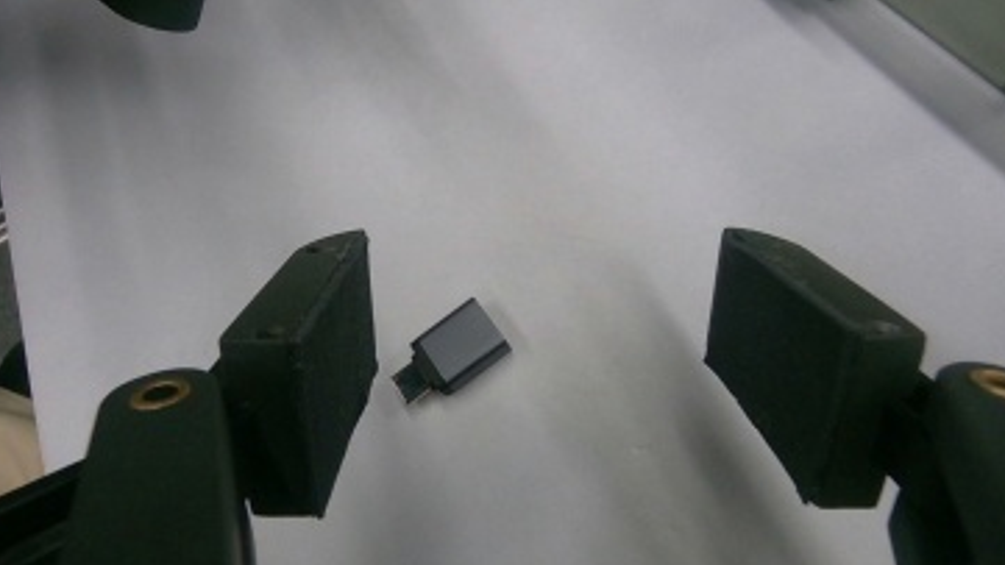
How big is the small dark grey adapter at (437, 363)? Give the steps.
True size ≈ 2.6 cm
Edges: (401, 391), (492, 323)
Size in pixels = √((492 - 401)² + (391 - 323)²) = 114 px
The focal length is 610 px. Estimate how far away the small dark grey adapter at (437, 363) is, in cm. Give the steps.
Depth = focal length × true size / size in pixels = 610 × 2.6 / 114 = 13.9 cm
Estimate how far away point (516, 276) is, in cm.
14.3
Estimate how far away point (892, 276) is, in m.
0.124
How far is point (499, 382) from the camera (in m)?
0.134
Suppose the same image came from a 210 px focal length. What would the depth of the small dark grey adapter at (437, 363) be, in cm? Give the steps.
Depth = focal length × true size / size in pixels = 210 × 2.6 / 114 = 4.8 cm
